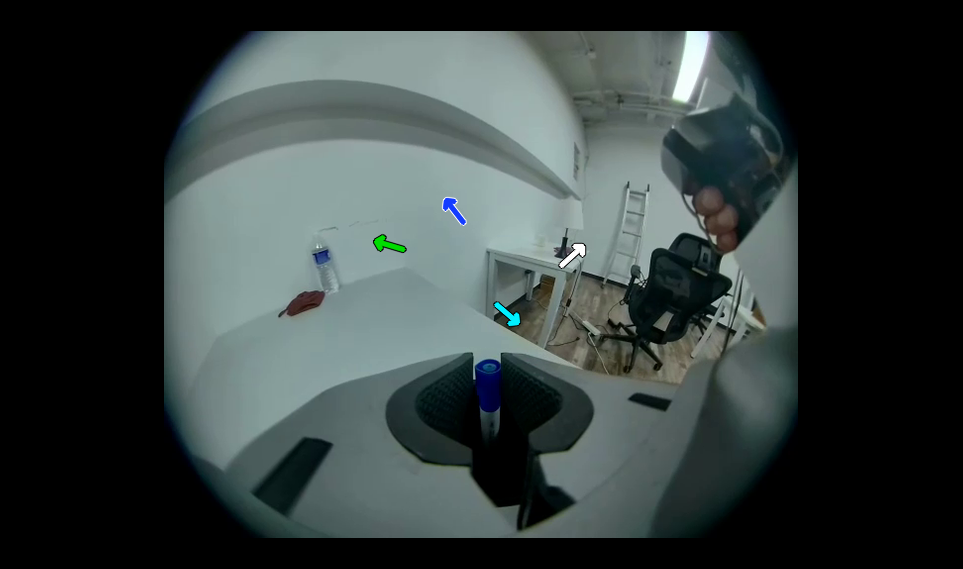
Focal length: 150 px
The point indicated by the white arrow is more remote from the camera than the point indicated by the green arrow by 176.9 cm.
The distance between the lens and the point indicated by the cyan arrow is 127.3 cm.
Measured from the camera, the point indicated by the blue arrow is 61.1 cm away.
